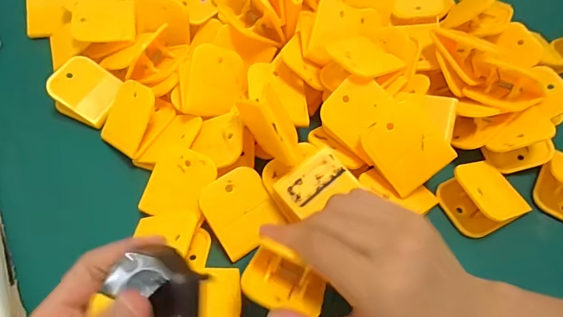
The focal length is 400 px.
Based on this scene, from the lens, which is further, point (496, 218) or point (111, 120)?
point (111, 120)

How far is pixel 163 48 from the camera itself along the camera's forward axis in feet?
1.164

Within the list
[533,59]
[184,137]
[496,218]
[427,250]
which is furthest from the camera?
[533,59]

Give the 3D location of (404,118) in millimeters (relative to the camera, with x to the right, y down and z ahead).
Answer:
(85, -28, 276)

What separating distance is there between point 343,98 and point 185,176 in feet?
0.417

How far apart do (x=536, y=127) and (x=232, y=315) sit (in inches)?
9.95

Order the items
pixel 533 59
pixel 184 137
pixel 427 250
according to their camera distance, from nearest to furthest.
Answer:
pixel 427 250
pixel 184 137
pixel 533 59

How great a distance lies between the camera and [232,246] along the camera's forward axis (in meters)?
0.278

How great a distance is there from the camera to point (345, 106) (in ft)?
0.936

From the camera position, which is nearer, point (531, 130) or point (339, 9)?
point (531, 130)

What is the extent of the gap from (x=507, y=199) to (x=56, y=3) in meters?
0.437

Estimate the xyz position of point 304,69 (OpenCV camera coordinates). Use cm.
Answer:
(1.8, -7.0, 31.4)

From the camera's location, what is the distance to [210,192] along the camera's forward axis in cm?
28.2

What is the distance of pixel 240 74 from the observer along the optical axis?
0.327 m

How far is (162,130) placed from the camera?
1.047 ft

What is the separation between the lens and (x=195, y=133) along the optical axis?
30.5cm

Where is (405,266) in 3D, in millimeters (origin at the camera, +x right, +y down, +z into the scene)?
(58, 50, 185)

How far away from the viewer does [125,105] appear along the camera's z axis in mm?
319

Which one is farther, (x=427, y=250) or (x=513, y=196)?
(x=513, y=196)

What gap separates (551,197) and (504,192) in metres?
0.041

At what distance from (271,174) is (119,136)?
5.23 inches

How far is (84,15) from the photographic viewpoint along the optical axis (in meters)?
0.368

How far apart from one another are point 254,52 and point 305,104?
66mm
